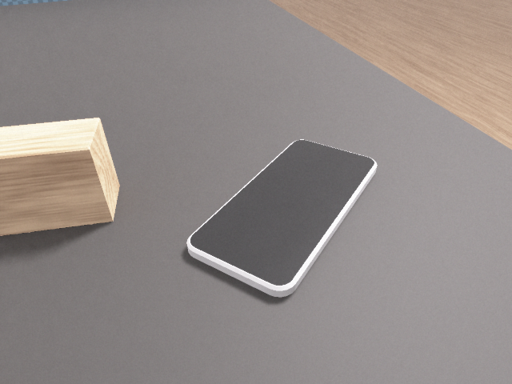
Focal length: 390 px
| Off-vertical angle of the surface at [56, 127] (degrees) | 90 deg |
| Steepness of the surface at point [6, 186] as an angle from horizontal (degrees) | 90 deg |
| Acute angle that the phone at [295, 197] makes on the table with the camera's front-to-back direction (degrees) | 34 deg |
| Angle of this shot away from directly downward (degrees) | 53 deg |
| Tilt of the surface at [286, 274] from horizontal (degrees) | 0 deg |
